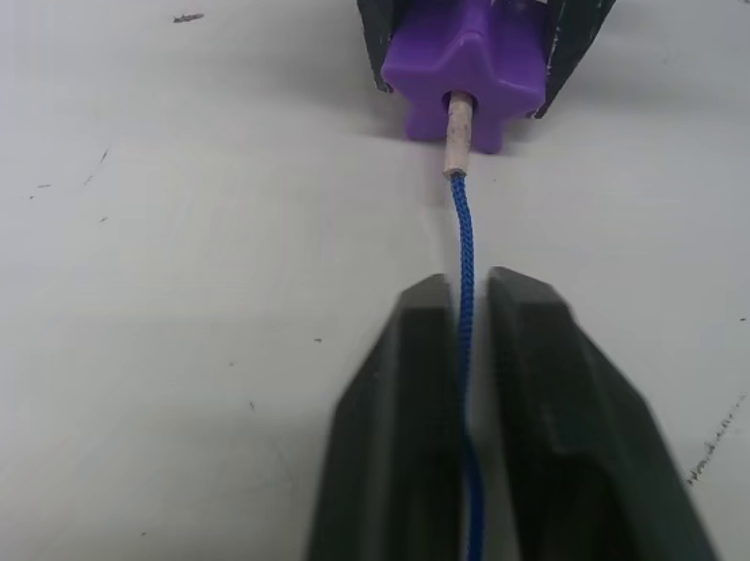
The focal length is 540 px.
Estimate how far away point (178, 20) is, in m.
0.141
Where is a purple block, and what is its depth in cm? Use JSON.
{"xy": [469, 37], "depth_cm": 9.6}
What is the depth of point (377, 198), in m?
0.115
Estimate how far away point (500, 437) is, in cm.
8.3
